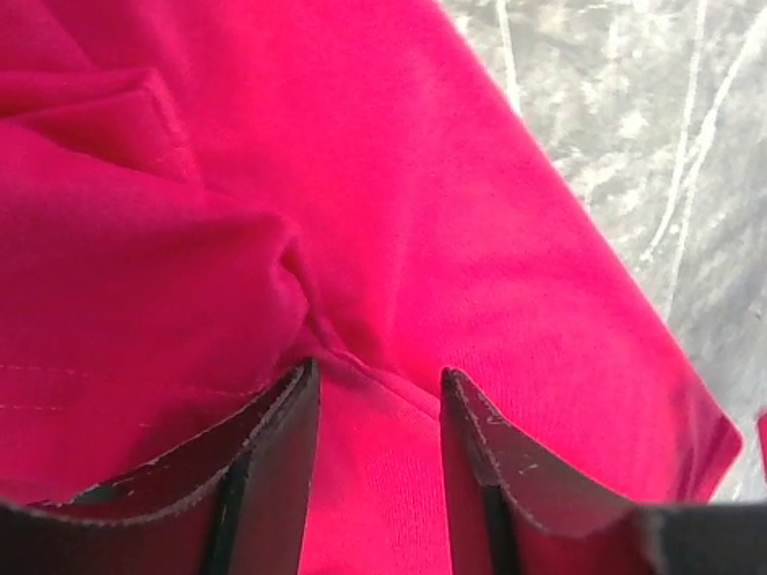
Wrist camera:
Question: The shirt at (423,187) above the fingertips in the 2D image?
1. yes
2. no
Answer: 1

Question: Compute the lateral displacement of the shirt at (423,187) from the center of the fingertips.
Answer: 1.1 cm right.

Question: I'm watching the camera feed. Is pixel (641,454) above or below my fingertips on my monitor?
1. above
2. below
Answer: 2

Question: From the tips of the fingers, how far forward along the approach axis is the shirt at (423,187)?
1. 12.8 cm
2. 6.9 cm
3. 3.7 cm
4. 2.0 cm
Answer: 2

